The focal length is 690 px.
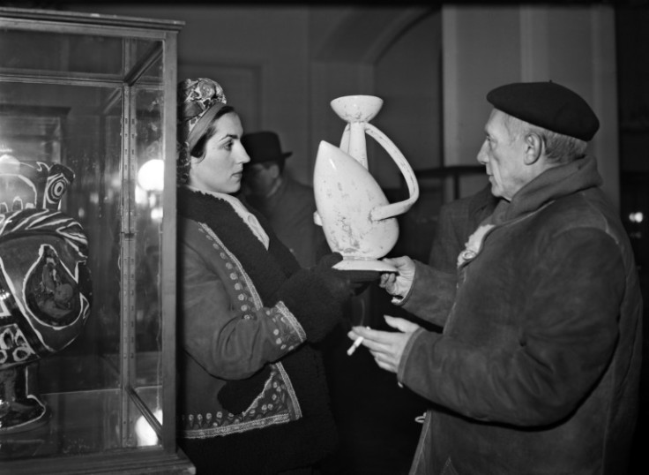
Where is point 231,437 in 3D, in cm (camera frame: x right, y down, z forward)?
(-20, 42, 146)

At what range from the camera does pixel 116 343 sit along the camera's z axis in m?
1.71

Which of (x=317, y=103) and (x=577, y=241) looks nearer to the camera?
(x=577, y=241)

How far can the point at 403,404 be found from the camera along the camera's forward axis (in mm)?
3879

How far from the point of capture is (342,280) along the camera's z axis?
1423 mm

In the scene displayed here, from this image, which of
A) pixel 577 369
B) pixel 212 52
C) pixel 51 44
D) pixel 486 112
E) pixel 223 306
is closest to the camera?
pixel 577 369

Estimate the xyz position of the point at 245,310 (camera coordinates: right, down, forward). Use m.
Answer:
(-0.17, 0.15, 1.46)

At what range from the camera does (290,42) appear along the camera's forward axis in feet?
21.9

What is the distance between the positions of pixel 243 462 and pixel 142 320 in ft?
1.21

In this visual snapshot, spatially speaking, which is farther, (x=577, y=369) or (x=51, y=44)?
(x=51, y=44)

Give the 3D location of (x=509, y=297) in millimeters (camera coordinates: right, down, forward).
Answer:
(349, 114, 1303)

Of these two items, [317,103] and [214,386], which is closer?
[214,386]

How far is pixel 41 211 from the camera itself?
145 cm

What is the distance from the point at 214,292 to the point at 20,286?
1.23ft

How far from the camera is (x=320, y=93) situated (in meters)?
6.67

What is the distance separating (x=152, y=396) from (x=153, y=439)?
0.12 m

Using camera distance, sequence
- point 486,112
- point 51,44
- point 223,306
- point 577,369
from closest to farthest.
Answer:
1. point 577,369
2. point 223,306
3. point 51,44
4. point 486,112

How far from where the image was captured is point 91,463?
1.18 metres

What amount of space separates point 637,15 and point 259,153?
242 cm

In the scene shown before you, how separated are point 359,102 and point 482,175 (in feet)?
10.9

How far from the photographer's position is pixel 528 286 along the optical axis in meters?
1.26

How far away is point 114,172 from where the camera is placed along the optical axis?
1.63 meters

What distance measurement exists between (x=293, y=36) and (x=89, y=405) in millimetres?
5570
